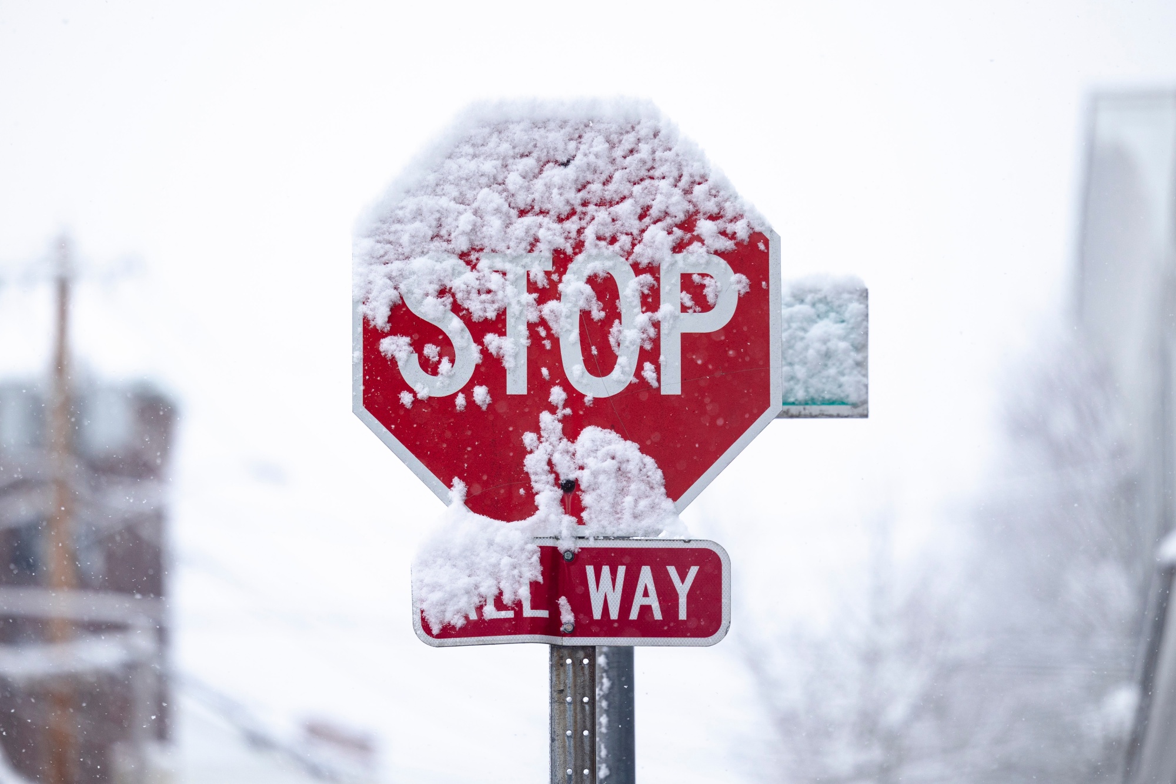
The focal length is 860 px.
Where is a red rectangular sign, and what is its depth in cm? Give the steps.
Pixel: (609, 598)
Opposite edges: (414, 624), (729, 579)
Apparent size = sqrt((729 - 414)**2 + (624 - 579)**2) = 318 px
Actual size ~ 55.8 cm
Depth = focal length * actual size / apparent size = 860 * 55.8 / 318 = 150.9 cm
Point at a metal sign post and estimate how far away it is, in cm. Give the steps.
Pixel: (615, 714)
Opposite edges: (614, 645), (617, 783)
Apparent size = sqrt((617 - 614)**2 + (783 - 645)**2) = 138 px
Actual size ~ 25.5 cm
Depth = focal length * actual size / apparent size = 860 * 25.5 / 138 = 158.9 cm
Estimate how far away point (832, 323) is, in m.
1.650
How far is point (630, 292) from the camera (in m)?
1.596
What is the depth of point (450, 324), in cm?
158.6
